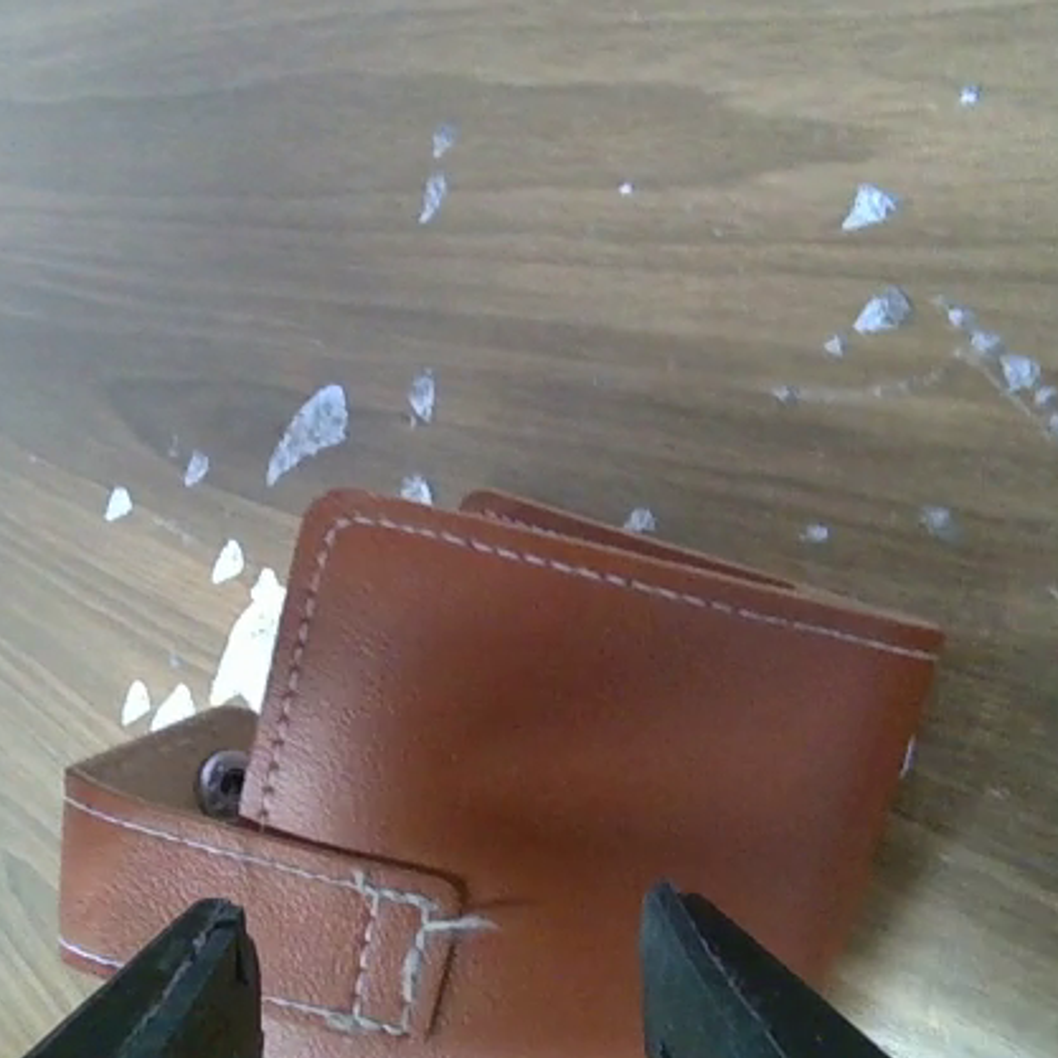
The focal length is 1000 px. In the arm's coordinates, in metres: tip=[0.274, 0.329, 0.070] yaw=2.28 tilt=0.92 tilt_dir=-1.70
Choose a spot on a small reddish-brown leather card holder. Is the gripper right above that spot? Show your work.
Small reddish-brown leather card holder: pixel (539, 711)
Where the gripper would land: (586, 928)
Error right in the image ≈ 0.000 m
Error up in the image ≈ 0.024 m
Image right, in the arm's axes = (cos(yaw), sin(yaw)) = (cos(2.28), sin(2.28)) = (-0.651, 0.759)
Image up, in the arm's axes = (-sin(yaw), cos(yaw)) = (-0.759, -0.651)
Move = error right · image right + error up · image up = 0.000 · (-0.651, 0.759) + 0.024 · (-0.759, -0.651) = (-0.018, -0.016) m
New position = tip + move = (0.274, 0.329) + (-0.018, -0.016) = (0.256, 0.313) m
Distance to move = √((-0.018)² + (-0.016)²) = 0.024 m
Lined up (within 0.02 m)? 0.024 ≥ 0.02, so no
